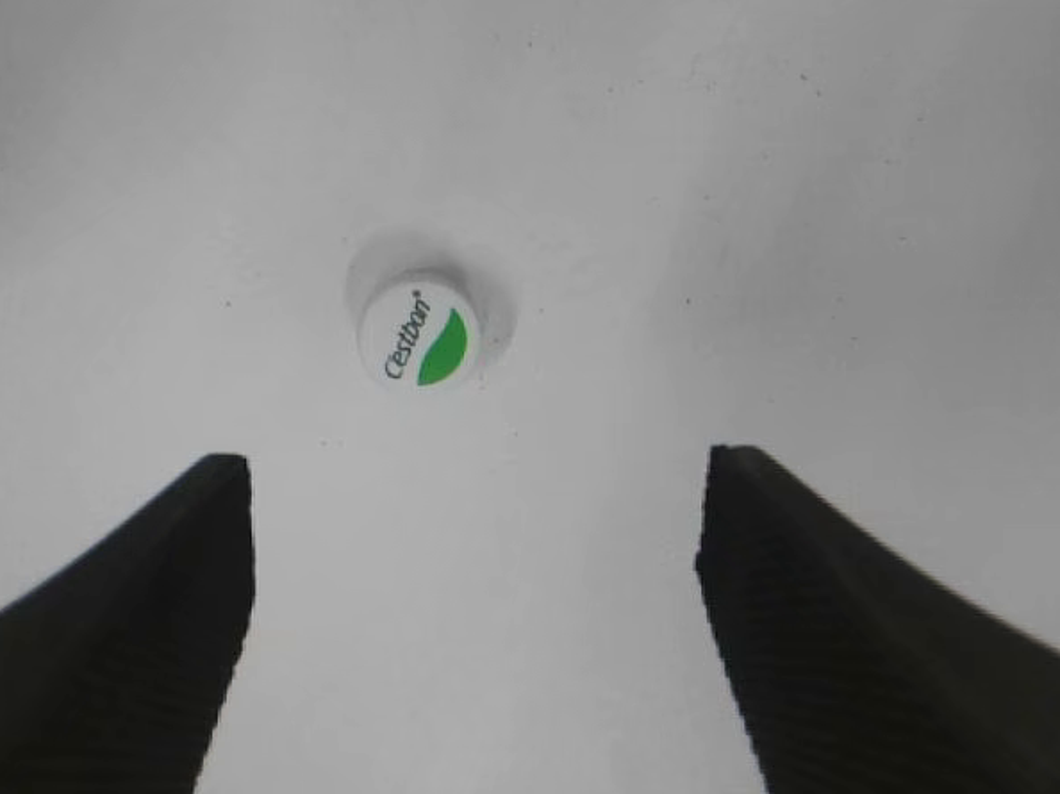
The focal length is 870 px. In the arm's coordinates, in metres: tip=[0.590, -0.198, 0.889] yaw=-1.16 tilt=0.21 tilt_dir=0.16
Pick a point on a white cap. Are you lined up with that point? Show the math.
White cap: pixel (420, 334)
Going straight down, the gripper lands at: (456, 351)
Gap right in the image ≈ -0.008 m
Gap up in the image ≈ 0.004 m
Image right, in the arm's axes = (cos(yaw), sin(yaw)) = (cos(-1.16), sin(-1.16)) = (0.399, -0.917)
Image up, in the arm's axes = (-sin(yaw), cos(yaw)) = (0.917, 0.399)
Move = gap right × image right + gap up × image up = -0.008 × (0.399, -0.917) + 0.004 × (0.917, 0.399) = (0.000, 0.009) m
Goal = tip + move = (0.590, -0.198) + (0.000, 0.009) = (0.590, -0.189) m
Distance to move = √(0.000² + 0.009²) = 0.009 m
Lined up (within 0.02 m)? 0.009 < 0.02, so yes
